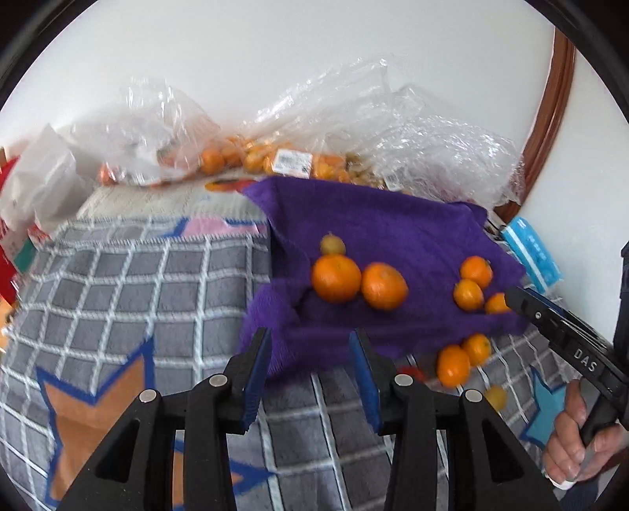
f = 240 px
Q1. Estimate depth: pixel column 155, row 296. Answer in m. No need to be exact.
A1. Pixel column 155, row 296 sits about 0.17 m away.

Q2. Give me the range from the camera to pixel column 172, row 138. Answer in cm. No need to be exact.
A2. About 19 cm from the camera.

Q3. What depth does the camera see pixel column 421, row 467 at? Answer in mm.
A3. Somewhere near 39 mm.

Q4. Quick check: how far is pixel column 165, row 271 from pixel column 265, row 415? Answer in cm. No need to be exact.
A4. It's about 15 cm.

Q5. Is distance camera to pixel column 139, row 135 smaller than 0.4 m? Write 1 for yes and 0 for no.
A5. 1

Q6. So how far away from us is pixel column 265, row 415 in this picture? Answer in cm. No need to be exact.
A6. It's about 13 cm away.

